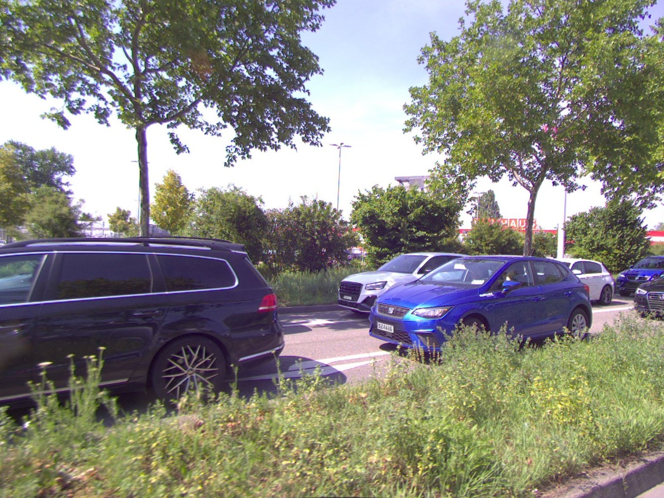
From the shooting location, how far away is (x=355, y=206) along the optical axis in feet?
80.8

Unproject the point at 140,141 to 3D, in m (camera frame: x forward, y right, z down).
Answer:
(10.18, -4.69, -2.54)

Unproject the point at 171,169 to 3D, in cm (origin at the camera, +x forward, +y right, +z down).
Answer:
(2468, -955, -456)

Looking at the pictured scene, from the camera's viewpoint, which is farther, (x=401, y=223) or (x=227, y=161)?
(x=401, y=223)

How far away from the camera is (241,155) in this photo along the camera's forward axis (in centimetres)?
1188

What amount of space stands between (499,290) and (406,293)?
1322 millimetres

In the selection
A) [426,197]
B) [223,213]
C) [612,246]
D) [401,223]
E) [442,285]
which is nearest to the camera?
[442,285]

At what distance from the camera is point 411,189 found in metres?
22.3

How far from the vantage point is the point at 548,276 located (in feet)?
22.5

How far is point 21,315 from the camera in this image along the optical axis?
3231mm

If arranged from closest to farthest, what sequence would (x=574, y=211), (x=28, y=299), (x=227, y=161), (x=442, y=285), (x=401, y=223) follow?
(x=28, y=299) → (x=442, y=285) → (x=227, y=161) → (x=401, y=223) → (x=574, y=211)

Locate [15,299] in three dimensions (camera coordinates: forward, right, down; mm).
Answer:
(3248, -2459, 375)

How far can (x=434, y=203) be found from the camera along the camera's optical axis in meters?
23.0

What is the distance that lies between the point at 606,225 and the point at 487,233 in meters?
16.4

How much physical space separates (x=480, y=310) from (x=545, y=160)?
533 inches

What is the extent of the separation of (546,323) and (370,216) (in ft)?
52.0

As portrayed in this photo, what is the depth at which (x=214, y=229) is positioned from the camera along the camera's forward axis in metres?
17.1

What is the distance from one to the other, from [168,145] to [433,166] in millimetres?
13925

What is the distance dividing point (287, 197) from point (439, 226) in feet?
32.6

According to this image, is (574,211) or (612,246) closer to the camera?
(612,246)

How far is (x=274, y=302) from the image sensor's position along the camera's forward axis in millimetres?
4254

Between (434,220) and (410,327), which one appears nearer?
(410,327)

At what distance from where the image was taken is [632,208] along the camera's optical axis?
33876 mm
